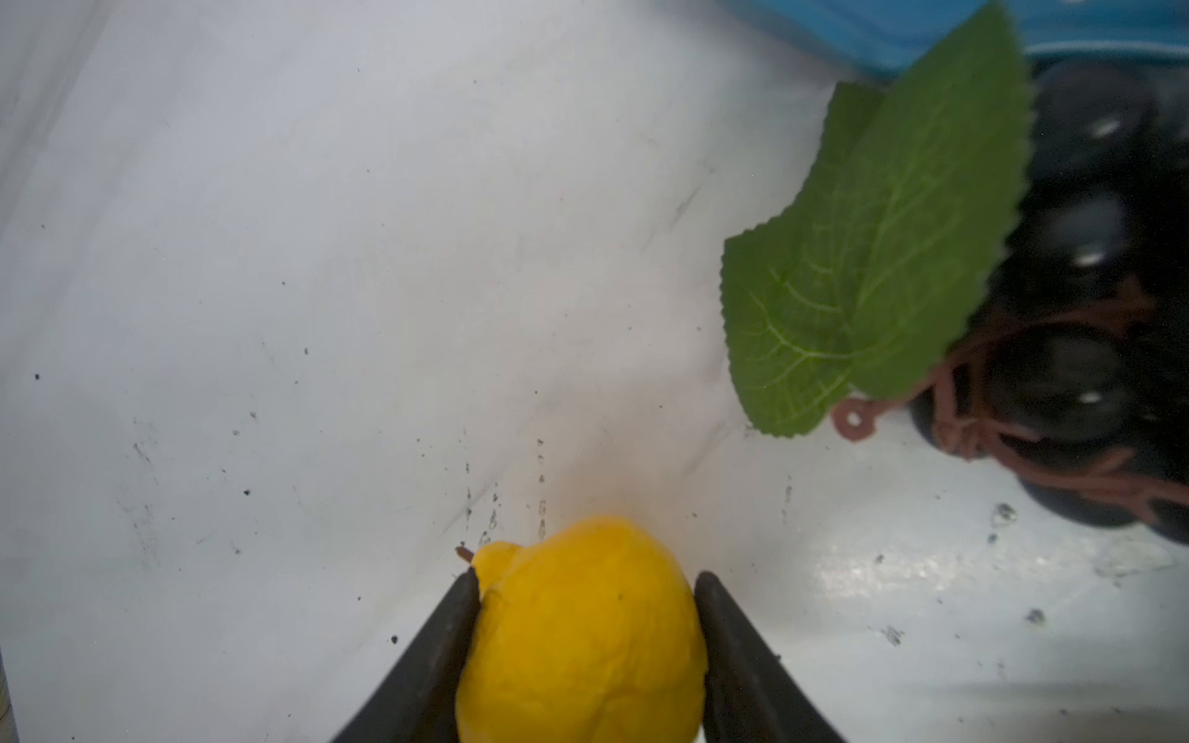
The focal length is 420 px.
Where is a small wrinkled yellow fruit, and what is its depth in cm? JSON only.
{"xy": [588, 646], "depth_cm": 6.8}
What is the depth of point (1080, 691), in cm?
9.6
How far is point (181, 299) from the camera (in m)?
0.183
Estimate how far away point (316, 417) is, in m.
0.163
